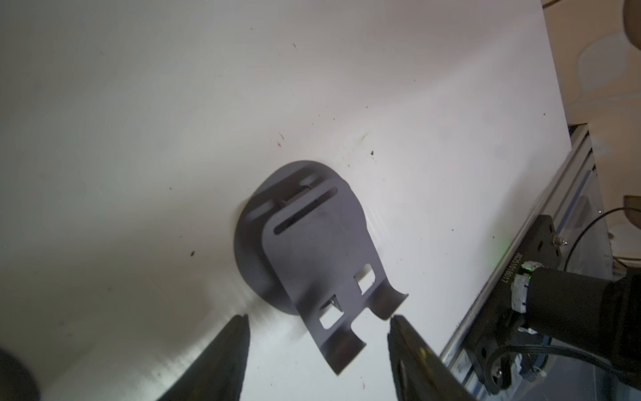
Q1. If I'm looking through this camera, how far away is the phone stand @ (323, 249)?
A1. Approximately 12.2 cm

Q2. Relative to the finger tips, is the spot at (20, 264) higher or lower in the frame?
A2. Higher

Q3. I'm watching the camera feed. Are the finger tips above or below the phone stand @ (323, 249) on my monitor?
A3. Below

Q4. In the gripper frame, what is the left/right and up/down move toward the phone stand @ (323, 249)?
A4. Right: 0.2 cm; up: 1.0 cm

